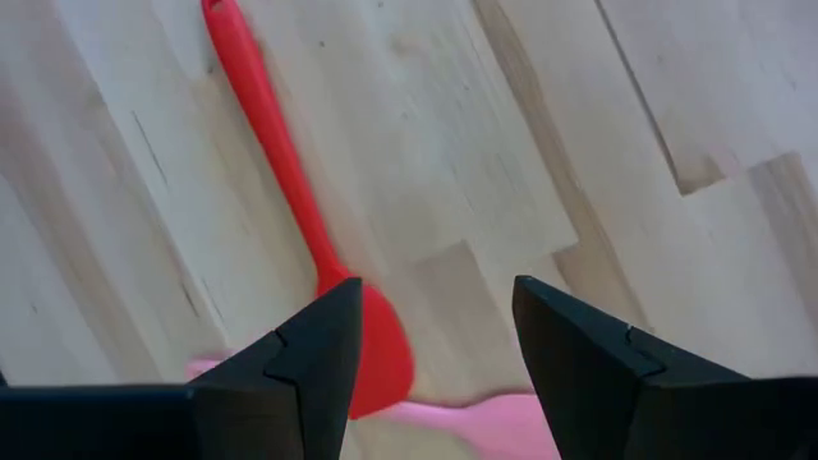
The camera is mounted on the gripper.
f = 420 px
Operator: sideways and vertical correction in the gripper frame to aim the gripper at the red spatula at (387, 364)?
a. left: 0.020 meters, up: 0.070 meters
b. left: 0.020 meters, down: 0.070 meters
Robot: b.
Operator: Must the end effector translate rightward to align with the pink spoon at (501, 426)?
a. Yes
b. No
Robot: a.
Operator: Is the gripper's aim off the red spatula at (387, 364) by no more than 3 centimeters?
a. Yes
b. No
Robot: b.
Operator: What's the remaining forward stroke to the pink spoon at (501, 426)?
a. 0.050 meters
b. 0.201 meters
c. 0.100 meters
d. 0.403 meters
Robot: a.
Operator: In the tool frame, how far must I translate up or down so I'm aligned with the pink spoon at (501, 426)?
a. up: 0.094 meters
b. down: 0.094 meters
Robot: b.
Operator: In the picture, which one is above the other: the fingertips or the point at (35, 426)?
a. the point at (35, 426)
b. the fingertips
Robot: b.
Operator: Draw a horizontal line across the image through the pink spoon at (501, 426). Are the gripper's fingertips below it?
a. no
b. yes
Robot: a.
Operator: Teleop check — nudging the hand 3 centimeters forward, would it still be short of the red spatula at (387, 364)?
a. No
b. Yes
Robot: b.
